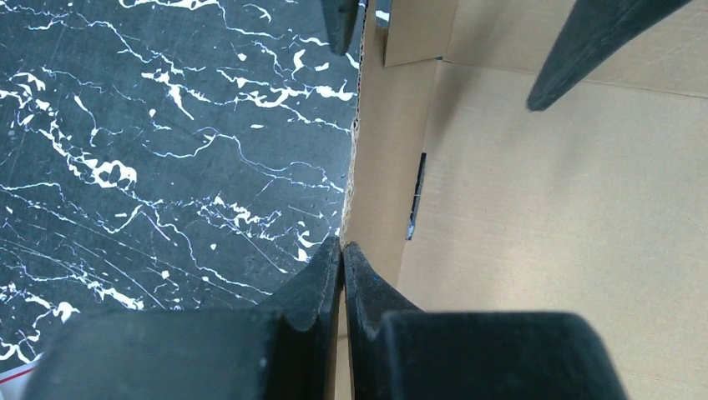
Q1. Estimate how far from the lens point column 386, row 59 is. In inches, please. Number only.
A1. 7.5

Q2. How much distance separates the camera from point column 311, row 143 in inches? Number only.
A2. 11.0

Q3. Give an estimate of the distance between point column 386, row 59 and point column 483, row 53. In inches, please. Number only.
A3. 3.5

